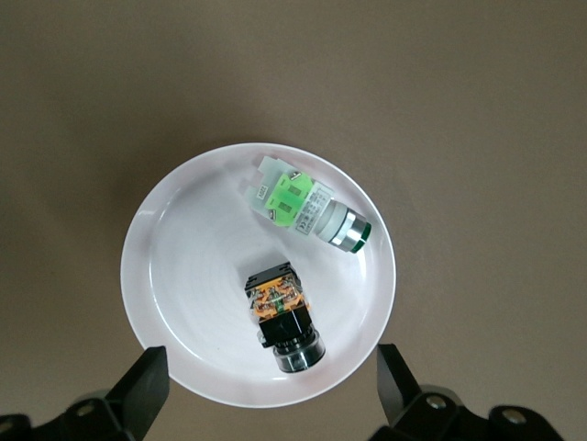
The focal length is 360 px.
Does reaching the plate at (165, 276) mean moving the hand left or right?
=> Left.
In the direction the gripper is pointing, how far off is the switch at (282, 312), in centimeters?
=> 6.4 cm.
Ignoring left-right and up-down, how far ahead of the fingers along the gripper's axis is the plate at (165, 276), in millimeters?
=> 89 mm.
